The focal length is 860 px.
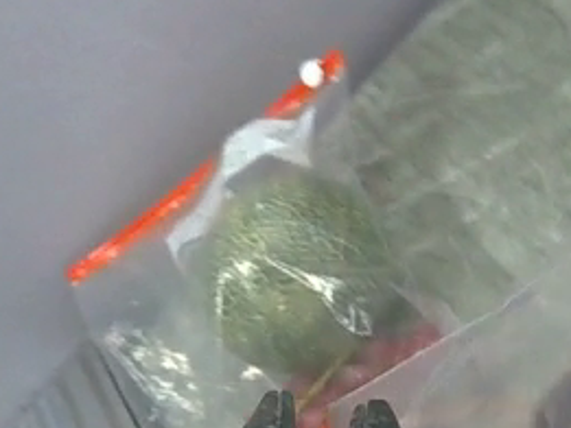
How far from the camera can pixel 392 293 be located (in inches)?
18.51

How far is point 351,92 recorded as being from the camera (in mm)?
672

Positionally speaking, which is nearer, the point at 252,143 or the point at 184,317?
the point at 252,143

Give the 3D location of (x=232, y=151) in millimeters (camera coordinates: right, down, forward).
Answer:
(-30, -36, 525)

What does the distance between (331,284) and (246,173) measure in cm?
9.1

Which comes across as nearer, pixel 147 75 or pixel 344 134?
pixel 344 134

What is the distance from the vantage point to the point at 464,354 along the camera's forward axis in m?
0.503

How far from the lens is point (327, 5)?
62.4cm

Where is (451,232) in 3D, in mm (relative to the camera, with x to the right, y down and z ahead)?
(106, 12, 545)

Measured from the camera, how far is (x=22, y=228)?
0.614 meters

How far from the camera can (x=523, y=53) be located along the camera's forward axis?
56.5 centimetres

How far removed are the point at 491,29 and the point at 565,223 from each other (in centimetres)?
16.1

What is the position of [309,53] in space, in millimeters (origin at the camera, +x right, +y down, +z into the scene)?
(19, -116, 643)

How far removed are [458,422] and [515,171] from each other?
0.527ft

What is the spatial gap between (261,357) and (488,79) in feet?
0.805

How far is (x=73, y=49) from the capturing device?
55.6 cm

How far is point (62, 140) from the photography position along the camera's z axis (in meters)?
0.589

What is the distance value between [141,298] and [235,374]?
0.347ft

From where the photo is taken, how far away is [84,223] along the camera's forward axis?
25.09 inches

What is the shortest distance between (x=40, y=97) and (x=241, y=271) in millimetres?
185
